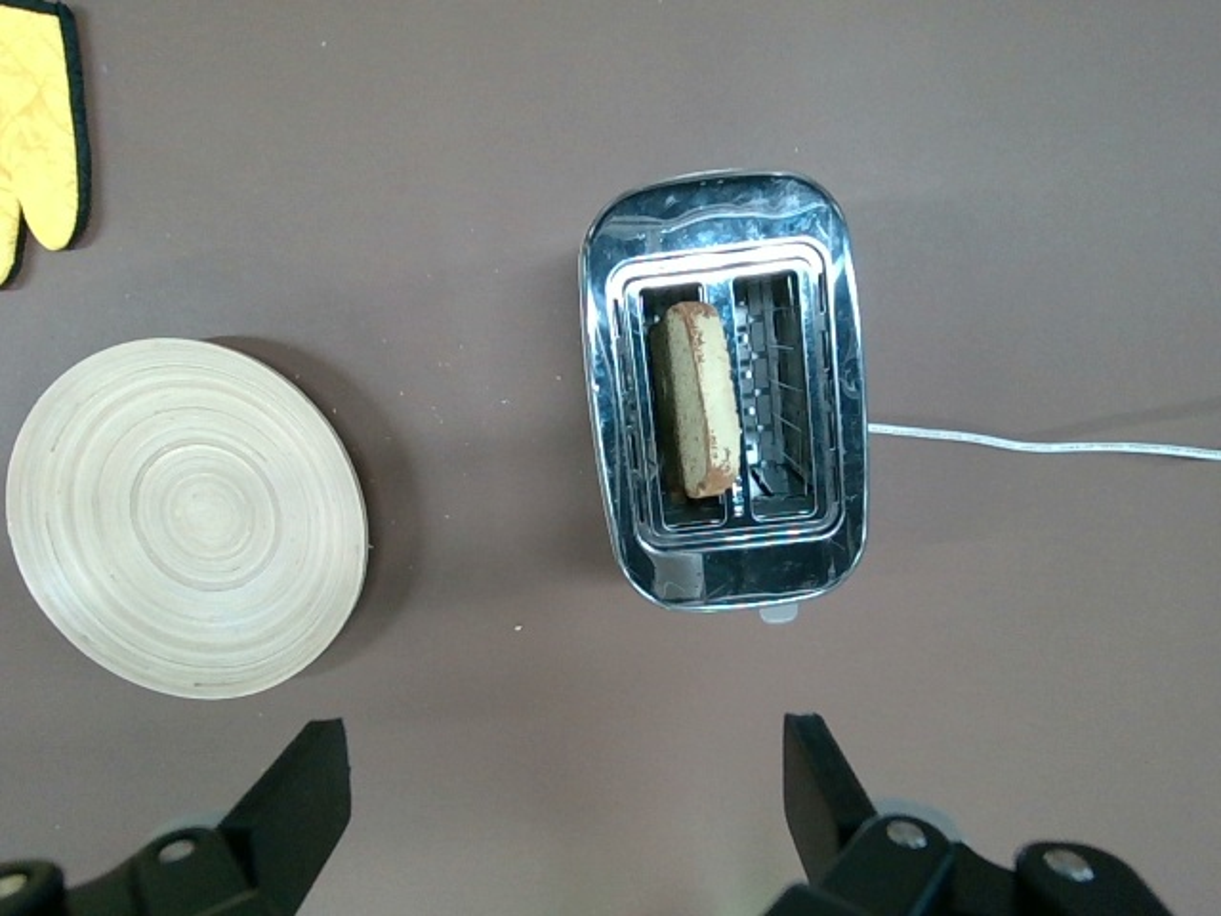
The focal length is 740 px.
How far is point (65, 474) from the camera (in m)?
0.618
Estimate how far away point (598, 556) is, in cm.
61.9
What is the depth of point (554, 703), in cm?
64.5
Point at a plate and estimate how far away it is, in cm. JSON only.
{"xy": [187, 529], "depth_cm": 63.2}
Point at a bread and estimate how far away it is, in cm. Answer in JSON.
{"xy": [701, 430], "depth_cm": 39.5}
